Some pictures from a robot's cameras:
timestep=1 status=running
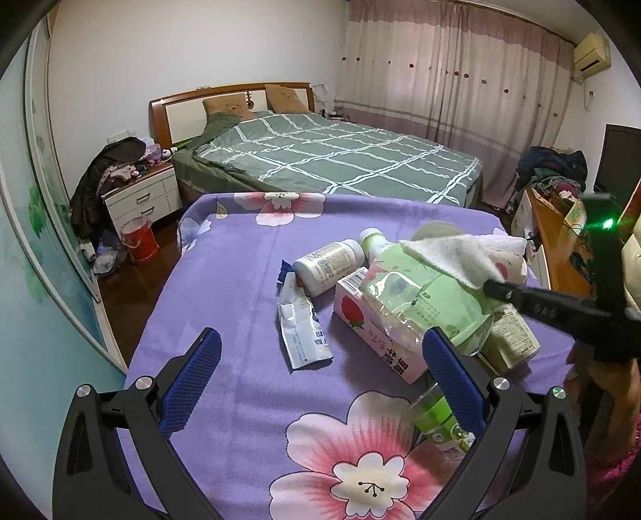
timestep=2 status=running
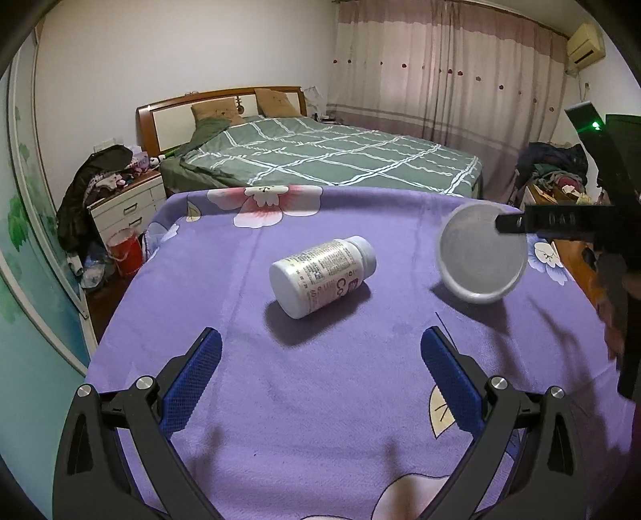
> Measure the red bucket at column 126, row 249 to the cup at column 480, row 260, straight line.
About 166.8 centimeters
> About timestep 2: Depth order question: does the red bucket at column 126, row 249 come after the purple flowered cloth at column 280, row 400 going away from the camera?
Yes
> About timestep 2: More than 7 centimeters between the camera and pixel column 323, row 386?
Yes
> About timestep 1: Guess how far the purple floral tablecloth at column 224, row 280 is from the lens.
About 30.7 centimeters
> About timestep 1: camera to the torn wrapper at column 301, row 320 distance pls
About 25.2 centimeters
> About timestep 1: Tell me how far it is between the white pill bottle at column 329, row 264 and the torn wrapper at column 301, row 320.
About 7.0 centimeters
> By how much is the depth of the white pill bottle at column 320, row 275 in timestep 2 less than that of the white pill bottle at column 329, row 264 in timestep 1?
10.1 centimeters
